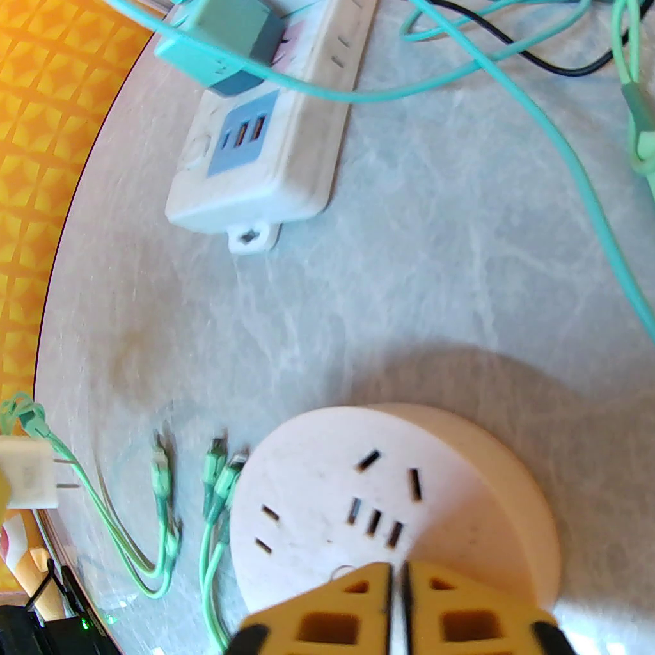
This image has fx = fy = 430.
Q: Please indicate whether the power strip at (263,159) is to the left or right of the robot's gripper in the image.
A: left
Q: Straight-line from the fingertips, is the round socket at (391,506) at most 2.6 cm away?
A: yes
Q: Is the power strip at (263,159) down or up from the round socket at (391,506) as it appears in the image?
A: up
